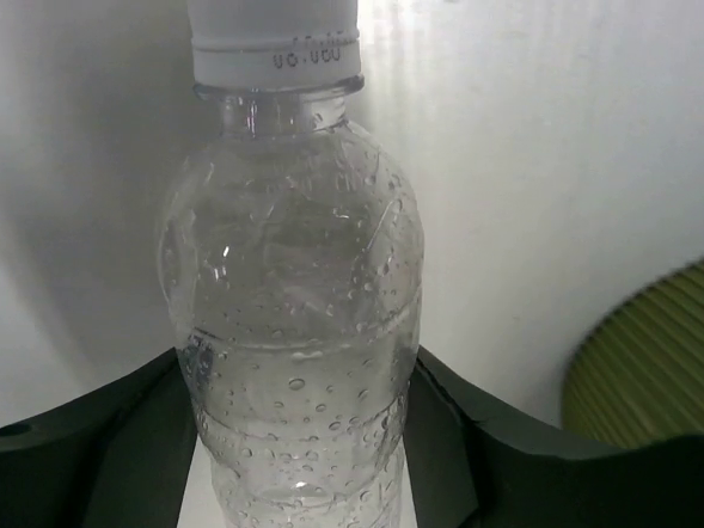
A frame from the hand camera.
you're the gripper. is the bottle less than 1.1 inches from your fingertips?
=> no
